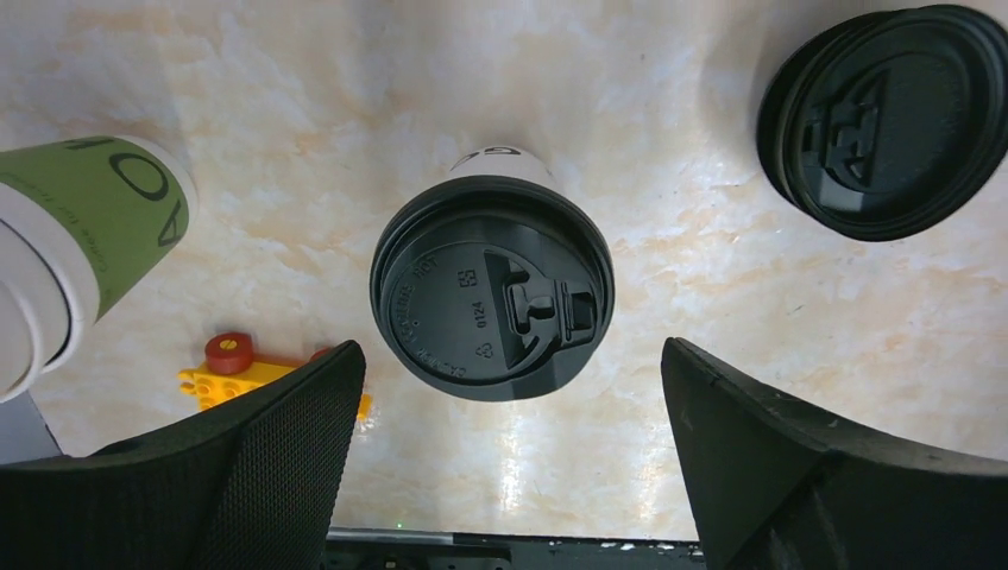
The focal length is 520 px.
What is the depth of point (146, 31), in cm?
24.5
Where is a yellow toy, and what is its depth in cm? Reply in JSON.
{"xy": [235, 371], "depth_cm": 31.7}
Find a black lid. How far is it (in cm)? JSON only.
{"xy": [491, 270], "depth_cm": 17.1}
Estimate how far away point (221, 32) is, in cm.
24.5
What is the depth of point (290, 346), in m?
0.336
